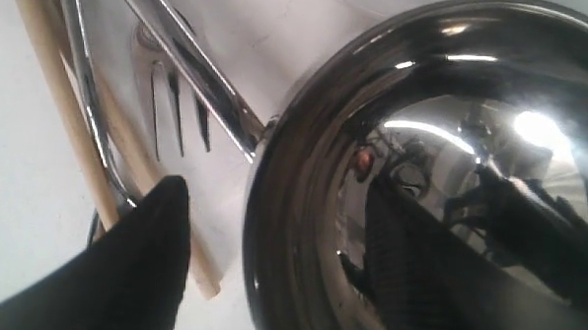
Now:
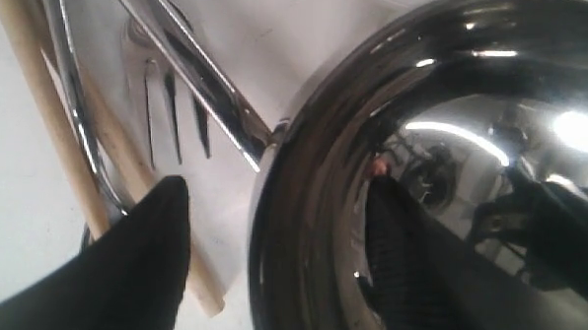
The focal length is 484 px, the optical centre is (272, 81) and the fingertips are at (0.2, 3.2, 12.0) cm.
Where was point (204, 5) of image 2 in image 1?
[207, 14]
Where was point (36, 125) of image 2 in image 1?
[53, 120]
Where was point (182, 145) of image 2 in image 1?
[184, 140]
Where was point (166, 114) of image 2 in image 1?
[170, 112]
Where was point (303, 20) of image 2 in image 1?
[295, 28]
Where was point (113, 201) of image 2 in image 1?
[121, 191]
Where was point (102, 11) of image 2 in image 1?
[114, 17]
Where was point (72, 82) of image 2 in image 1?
[86, 81]
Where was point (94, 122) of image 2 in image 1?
[105, 117]
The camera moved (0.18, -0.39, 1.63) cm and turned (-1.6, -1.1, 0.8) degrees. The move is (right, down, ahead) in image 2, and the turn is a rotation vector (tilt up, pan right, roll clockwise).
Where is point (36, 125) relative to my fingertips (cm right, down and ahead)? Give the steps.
In image 1: (53, 120)
Lens distortion: small
Without the rotation = (53, 120) rotated by (1.6, 1.1, -0.8) degrees = (65, 109)
Shift in x = 65 - 36 = 29 px
Pixels from centre = 65 - 272 = -207 px
Depth = (focal length × move right - pixels from centre × move ahead) / shift = (484 × 0.18 - (-207) × 1.63) / 29 = (87.12 - (-337.41)) / 29 = 424.53 / 29 = 14.6 cm
Right of the camera = (x - centre x) × depth / focal length = (36 - 272) × 14.6 / 484 = -7.1 cm
Down from the camera = (y - centre y) × depth / focal length = (125 - 81) × 14.6 / 484 = 1.3 cm
Offset = (right, down, depth) - fingertips = (-7.1, 1.3, 14.6) - (0.2, 3.2, 12.0) = (-7.3, -1.9, 2.6) cm
Between the fingers? no
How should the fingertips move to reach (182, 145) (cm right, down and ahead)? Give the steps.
In image 1: (184, 140)
Lens distortion: small
Without the rotation = (184, 140) rotated by (1.6, 1.1, -0.8) degrees = (195, 127)
Shift in y = 127 - 145 = -18 px
Pixels from centre = 127 - 81 = 46 px
Depth = (focal length × move down - pixels from centre × move ahead) / shift = (484 × (-0.39) - 46 × 1.63) / (-18) = (-188.76 - 74.98) / (-18) = -263.74 / (-18) = 14.7 cm
Right of the camera = (x - centre x) × depth / focal length = (182 - 272) × 14.7 / 484 = -2.7 cm
Down from the camera = (y - centre y) × depth / focal length = (145 - 81) × 14.7 / 484 = 1.9 cm
Offset = (right, down, depth) - fingertips = (-2.7, 1.9, 14.7) - (0.2, 3.2, 12.0) = (-2.9, -1.3, 2.7) cm
Between the fingers? no
